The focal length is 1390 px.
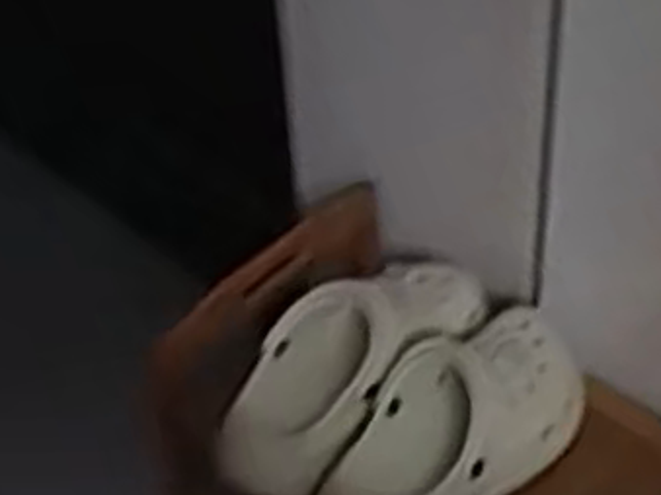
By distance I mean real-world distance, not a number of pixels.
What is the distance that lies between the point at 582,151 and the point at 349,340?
0.20m

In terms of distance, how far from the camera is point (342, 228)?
1067 millimetres

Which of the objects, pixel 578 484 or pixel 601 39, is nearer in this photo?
pixel 601 39

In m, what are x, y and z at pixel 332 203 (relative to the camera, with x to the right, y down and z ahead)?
(0.002, -0.033, 1.054)

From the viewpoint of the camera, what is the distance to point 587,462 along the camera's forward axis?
3.284ft

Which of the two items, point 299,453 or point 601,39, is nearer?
point 601,39

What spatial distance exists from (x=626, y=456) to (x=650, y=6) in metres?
0.36

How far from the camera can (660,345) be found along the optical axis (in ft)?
3.43

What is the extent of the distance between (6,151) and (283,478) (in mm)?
828

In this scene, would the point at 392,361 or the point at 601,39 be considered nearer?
the point at 601,39

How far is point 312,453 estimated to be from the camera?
0.95m

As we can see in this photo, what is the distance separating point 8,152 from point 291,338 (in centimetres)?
78.9

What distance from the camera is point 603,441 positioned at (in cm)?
100.6

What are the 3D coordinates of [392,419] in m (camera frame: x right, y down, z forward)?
(0.042, 0.117, 0.936)

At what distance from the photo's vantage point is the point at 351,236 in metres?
1.07

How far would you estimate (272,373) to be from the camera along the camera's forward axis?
3.142ft

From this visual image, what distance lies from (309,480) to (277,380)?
7.2cm

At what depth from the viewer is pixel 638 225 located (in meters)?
0.97

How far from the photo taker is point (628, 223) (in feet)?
3.19

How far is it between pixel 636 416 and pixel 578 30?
1.076 ft

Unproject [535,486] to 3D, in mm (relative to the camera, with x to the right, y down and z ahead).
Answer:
(145, 169, 974)
